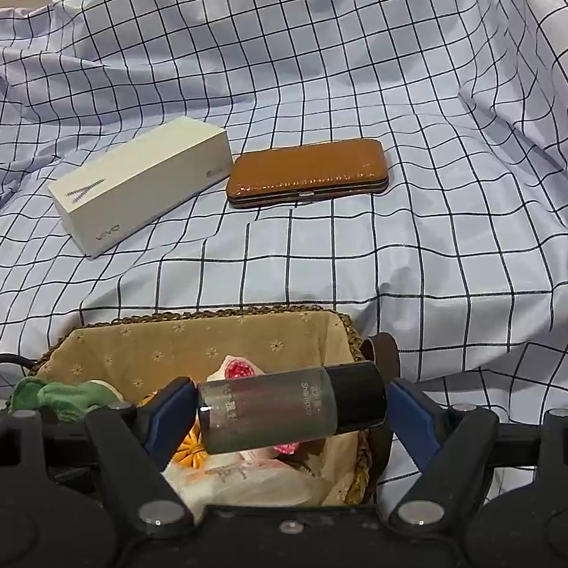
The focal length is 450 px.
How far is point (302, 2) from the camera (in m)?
0.51
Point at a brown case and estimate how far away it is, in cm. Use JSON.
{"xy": [333, 169], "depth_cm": 39.0}
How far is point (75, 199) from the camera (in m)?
0.36
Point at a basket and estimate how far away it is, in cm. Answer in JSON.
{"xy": [135, 354], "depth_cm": 32.4}
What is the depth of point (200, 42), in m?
0.54
